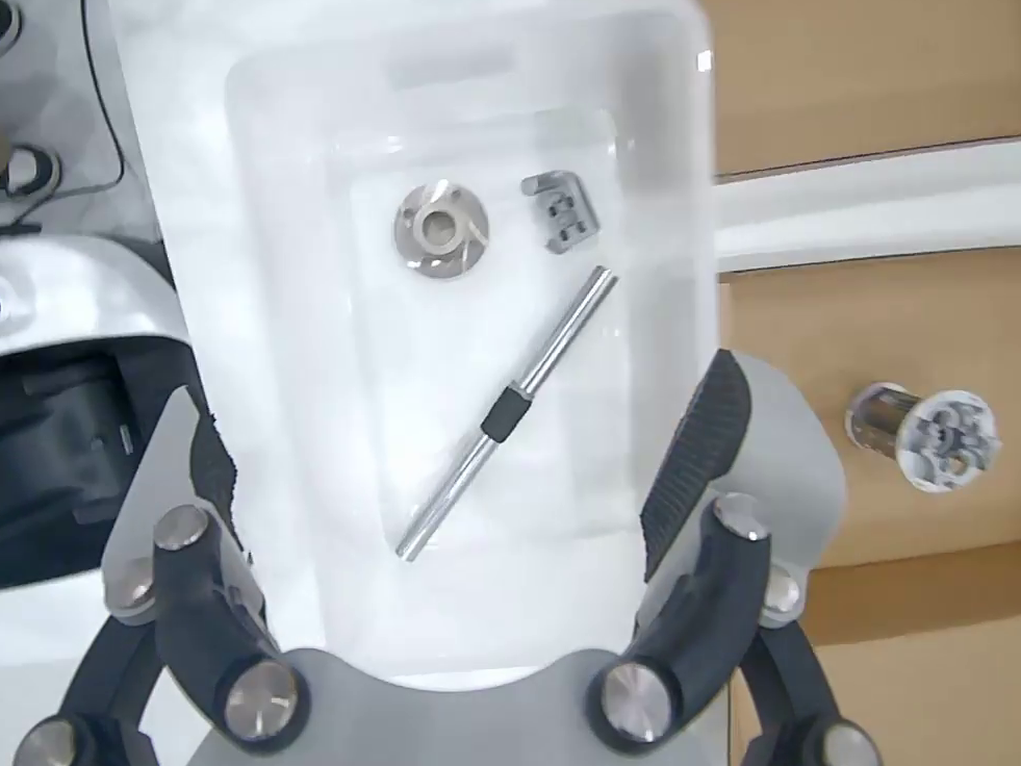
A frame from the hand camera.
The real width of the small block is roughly 0.030 metres.
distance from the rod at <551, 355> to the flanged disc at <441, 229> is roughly 0.103 metres
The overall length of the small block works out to 0.047 metres.
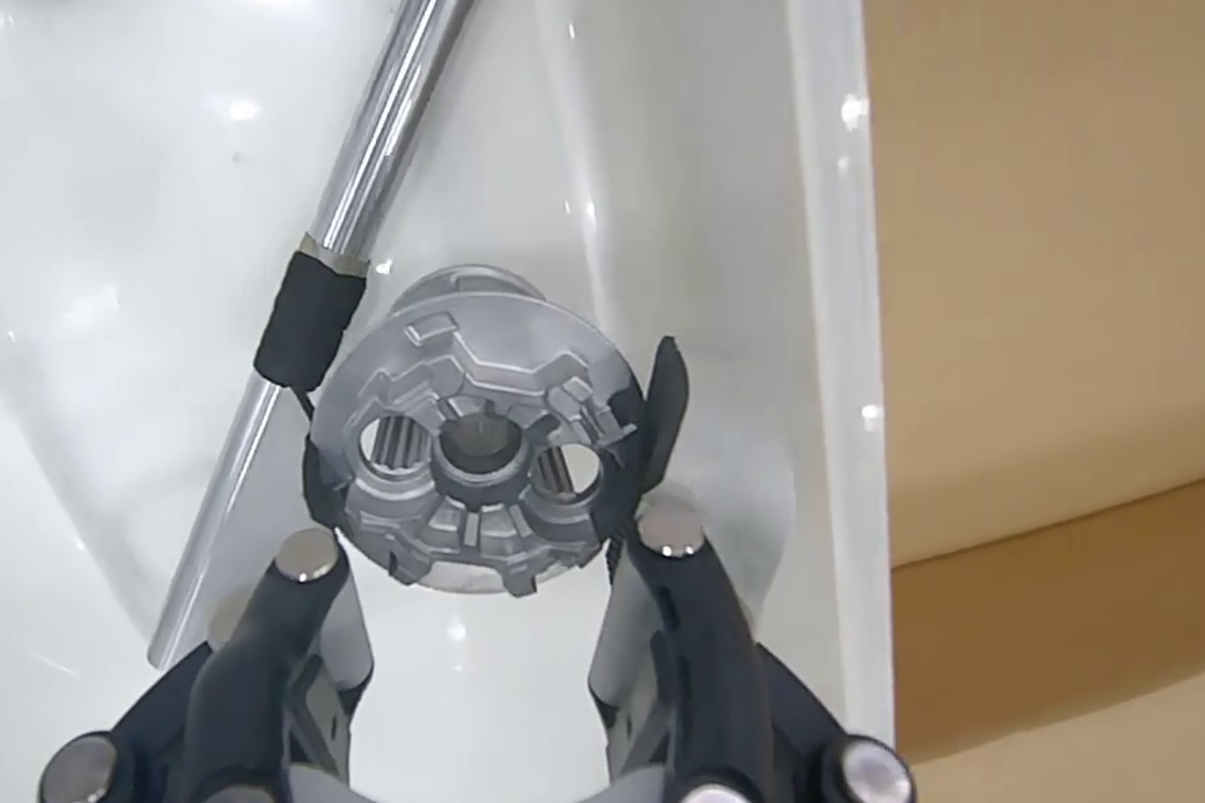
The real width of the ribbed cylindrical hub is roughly 0.054 metres.
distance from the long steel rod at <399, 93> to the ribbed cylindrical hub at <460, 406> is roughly 0.086 metres
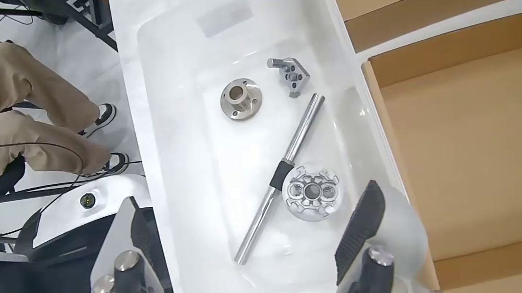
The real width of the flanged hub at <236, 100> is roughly 0.057 metres.
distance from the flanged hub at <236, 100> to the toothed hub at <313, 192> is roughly 0.157 metres
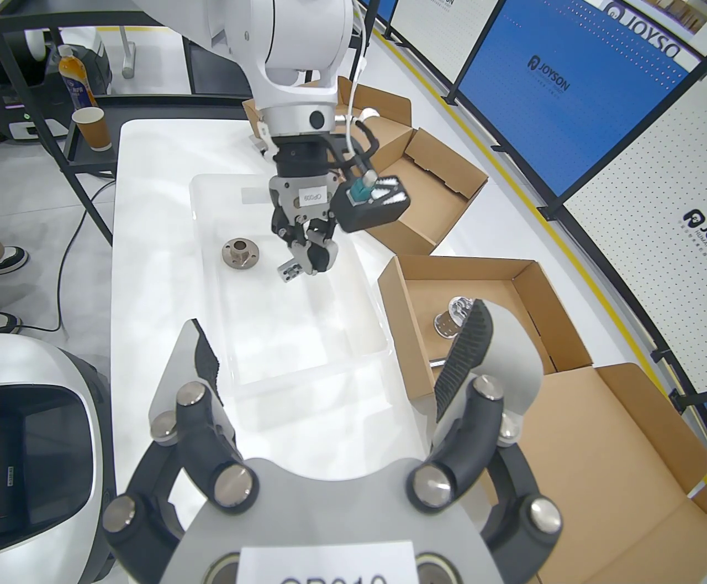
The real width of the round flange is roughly 0.054 metres.
